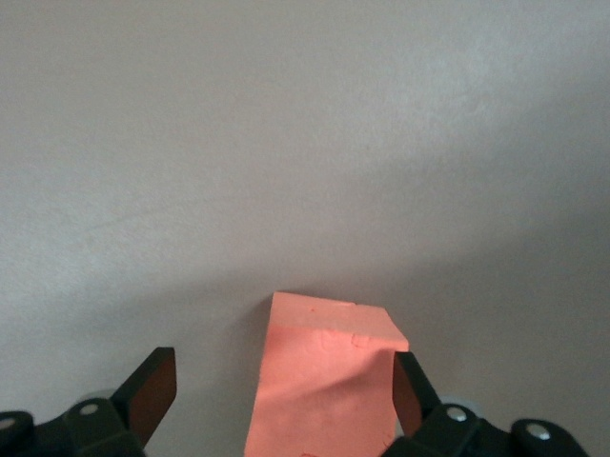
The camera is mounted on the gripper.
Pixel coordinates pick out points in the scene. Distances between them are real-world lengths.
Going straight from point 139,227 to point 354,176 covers 4.8 in.
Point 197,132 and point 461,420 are 7.0 in apart.
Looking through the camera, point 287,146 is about 7.9 in away.
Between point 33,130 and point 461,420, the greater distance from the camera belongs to point 33,130.
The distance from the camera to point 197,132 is 7.9 in.
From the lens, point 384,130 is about 7.9 in away.
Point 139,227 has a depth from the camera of 8.0 in.
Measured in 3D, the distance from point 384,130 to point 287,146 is 2.1 in.
